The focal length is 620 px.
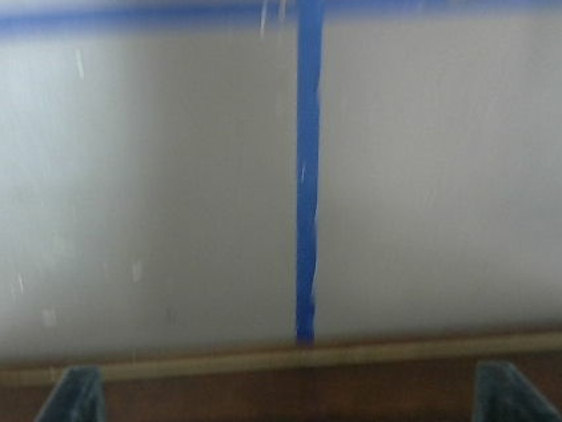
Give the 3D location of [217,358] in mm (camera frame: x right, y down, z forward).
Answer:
(-34, 80, 336)

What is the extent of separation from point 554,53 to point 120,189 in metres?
0.206

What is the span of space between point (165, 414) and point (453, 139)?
19.6 centimetres

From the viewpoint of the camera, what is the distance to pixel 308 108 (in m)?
0.285

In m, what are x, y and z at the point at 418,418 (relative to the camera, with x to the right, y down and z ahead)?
(0.067, 0.101, 0.307)

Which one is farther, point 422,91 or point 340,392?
point 340,392

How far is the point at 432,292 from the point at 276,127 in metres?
0.121

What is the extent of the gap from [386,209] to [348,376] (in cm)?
9.3

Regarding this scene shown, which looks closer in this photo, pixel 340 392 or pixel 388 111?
pixel 388 111

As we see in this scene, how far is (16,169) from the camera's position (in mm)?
287

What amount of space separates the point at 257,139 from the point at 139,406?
0.498 feet

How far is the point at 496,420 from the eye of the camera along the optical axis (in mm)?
134

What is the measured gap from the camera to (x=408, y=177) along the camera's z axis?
30.2 cm

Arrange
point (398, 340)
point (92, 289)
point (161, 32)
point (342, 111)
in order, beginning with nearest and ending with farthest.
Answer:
1. point (161, 32)
2. point (342, 111)
3. point (92, 289)
4. point (398, 340)

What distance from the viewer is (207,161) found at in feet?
0.958

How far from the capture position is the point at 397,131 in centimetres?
29.2

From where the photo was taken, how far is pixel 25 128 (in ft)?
0.916

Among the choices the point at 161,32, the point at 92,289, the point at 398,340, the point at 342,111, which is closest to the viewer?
the point at 161,32

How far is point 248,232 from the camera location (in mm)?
308

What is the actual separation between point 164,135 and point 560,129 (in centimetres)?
18.3

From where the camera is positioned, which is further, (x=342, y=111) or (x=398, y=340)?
(x=398, y=340)

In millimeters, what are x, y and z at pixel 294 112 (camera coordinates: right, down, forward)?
(6, -45, 285)

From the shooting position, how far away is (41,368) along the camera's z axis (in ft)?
1.089
